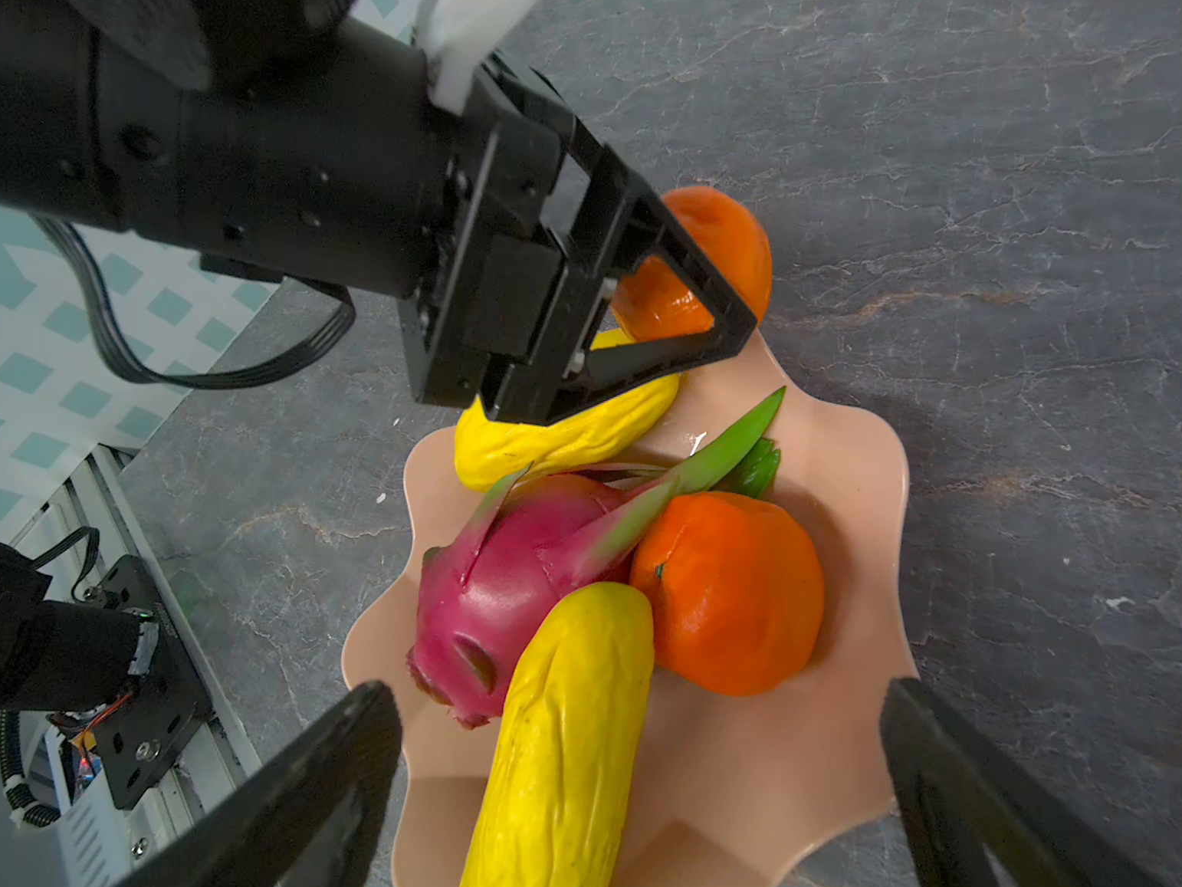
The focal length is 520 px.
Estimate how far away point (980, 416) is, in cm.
25.0
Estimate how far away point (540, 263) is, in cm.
11.3
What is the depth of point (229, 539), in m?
0.414
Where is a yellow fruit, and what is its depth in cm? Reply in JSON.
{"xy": [553, 816], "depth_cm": 14.7}
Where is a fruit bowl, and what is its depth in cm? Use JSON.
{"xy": [762, 774], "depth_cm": 19.0}
